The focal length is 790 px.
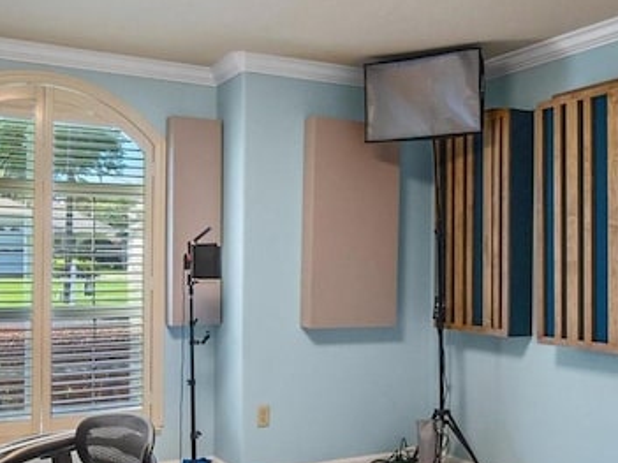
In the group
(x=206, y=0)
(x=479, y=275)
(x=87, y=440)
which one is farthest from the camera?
(x=479, y=275)

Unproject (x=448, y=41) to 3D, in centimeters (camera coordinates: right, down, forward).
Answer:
(71, -96, 399)

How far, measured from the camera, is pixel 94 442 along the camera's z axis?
2.31 m

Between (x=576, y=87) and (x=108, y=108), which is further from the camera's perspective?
(x=108, y=108)

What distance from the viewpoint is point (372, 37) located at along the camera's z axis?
399 centimetres

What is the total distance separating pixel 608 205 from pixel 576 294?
0.45 metres

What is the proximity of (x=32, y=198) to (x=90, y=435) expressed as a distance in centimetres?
234

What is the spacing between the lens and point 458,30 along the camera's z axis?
381cm

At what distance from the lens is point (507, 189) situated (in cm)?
405

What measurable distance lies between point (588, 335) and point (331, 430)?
1.71 meters

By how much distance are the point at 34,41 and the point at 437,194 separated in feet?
7.56

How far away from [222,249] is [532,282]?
1.81m

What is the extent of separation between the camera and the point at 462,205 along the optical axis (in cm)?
443

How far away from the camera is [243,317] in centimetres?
440

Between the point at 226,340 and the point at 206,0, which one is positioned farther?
the point at 226,340

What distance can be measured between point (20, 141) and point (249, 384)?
177cm

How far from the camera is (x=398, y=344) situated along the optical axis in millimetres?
4780

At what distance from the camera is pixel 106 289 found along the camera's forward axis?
14.8 ft

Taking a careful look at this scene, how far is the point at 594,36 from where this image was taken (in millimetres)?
3698

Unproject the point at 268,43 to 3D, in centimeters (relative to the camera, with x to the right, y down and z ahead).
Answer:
(-20, -98, 419)

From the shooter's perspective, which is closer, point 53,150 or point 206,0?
point 206,0

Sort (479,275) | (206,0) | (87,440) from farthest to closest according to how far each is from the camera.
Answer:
(479,275), (206,0), (87,440)

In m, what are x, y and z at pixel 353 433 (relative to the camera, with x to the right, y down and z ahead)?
(0.26, 1.20, 4.62)
